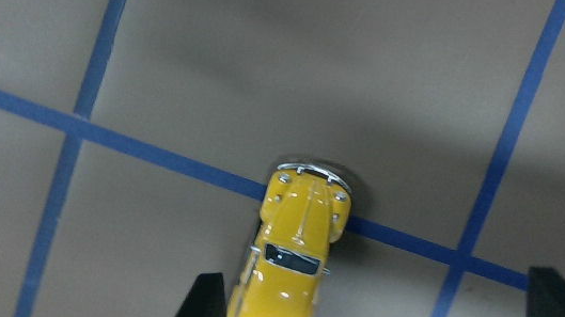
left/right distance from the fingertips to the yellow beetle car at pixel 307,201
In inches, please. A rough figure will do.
Best guess: 1 inch left.
